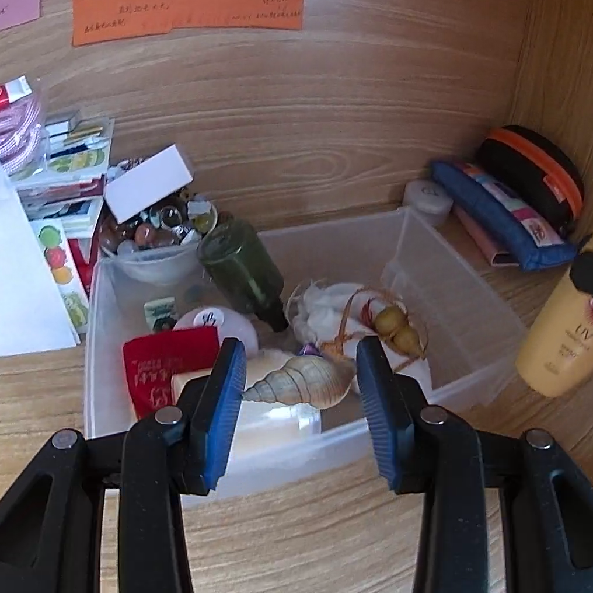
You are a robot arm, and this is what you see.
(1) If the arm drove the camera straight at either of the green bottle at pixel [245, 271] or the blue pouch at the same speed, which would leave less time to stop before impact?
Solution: The green bottle
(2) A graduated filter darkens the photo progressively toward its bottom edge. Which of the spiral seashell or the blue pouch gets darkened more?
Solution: The spiral seashell
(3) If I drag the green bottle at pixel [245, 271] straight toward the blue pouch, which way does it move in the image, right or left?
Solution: Right
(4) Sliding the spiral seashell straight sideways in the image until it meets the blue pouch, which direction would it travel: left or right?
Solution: Right
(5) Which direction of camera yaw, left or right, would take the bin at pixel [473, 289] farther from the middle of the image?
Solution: Left
